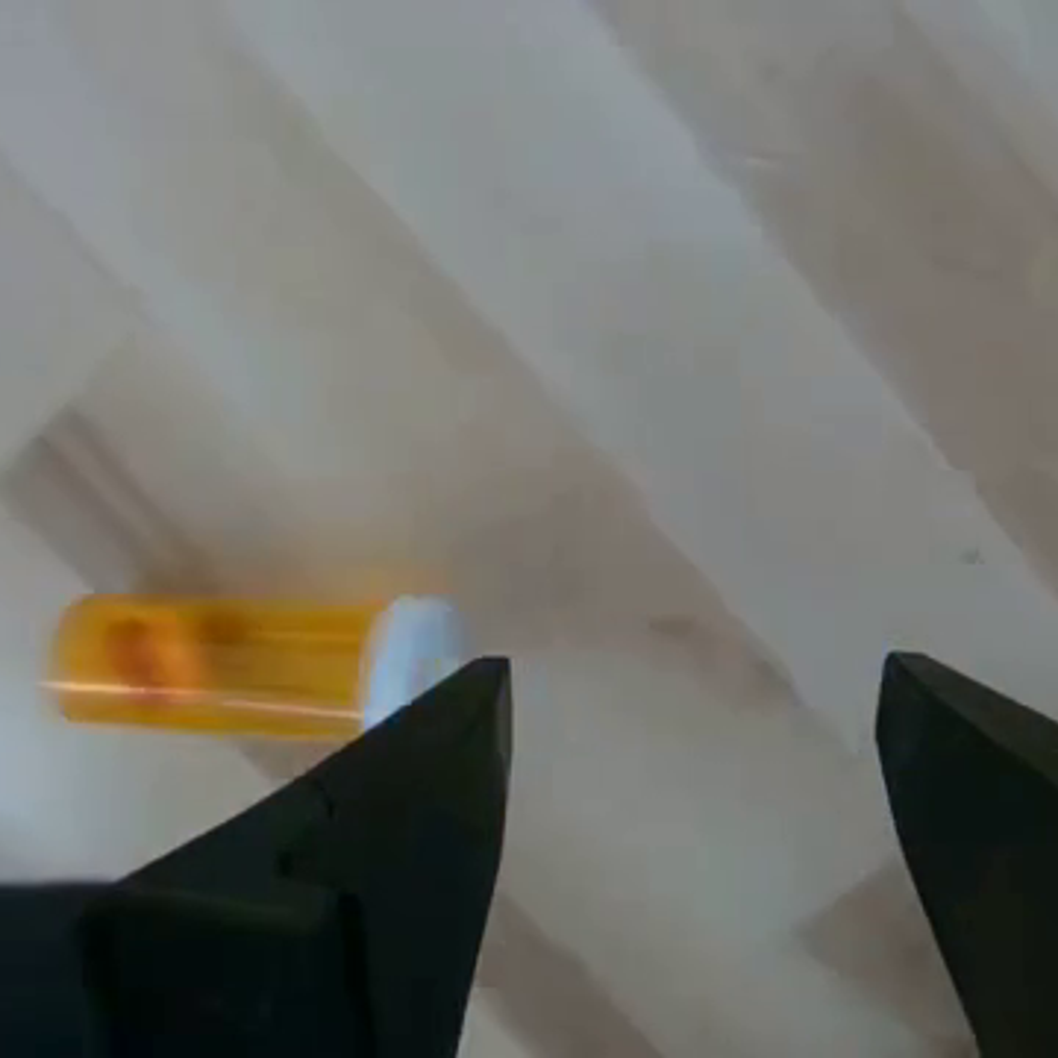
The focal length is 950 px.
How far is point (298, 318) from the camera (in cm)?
15.8
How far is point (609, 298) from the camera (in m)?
0.153
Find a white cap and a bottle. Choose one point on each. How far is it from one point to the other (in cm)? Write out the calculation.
White cap: pixel (418, 642), depth ≈ 15.6 cm
Bottle: pixel (230, 665), depth ≈ 16.1 cm
Gap across the image ≈ 3.3 cm
Depth gap = 16.1 - 15.6 = 0.5 cm
Straight-line distance = sqrt(gap across the image^2 + depth gap^2) = sqrt(3.3^2 + 0.5^2) = 3.3 cm
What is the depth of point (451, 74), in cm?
14.7
